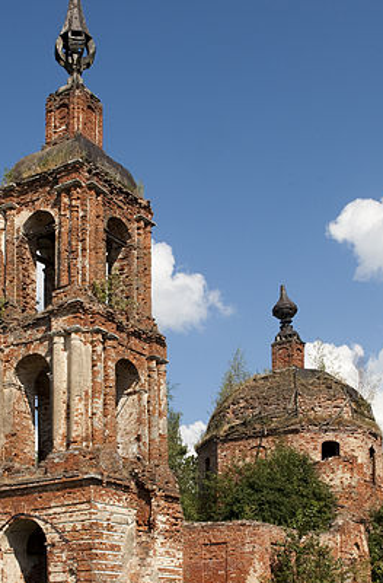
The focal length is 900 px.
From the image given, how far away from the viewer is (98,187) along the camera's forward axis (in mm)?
19332

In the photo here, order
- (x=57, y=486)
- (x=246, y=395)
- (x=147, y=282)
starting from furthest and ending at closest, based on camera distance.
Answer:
(x=246, y=395), (x=147, y=282), (x=57, y=486)

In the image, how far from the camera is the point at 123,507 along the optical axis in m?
17.4

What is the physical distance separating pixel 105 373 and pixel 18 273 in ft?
10.9

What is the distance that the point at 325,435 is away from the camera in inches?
996

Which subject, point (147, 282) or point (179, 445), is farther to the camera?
point (179, 445)

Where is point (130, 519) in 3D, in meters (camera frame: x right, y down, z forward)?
(-1.19, 4.44, 17.63)

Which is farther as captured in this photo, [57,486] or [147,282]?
[147,282]

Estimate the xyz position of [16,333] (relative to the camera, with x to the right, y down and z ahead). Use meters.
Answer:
(-3.71, 0.88, 19.04)

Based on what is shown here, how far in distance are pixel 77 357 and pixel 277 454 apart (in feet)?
28.9

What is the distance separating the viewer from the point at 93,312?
18.1 m

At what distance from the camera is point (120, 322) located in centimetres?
1895

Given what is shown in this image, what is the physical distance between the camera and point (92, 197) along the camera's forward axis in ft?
63.1

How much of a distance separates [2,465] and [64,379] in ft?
7.41

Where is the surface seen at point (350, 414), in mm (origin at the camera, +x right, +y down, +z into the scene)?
(4497, 3487, 25755)

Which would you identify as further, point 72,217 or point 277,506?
point 277,506

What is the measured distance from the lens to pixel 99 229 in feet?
63.1

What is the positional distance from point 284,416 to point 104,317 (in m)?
9.34

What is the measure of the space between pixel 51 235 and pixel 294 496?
9.06 m

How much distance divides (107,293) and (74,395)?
2409 millimetres

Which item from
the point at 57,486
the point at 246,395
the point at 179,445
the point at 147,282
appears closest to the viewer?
the point at 57,486

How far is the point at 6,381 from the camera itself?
18993 mm

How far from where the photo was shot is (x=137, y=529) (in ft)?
58.8
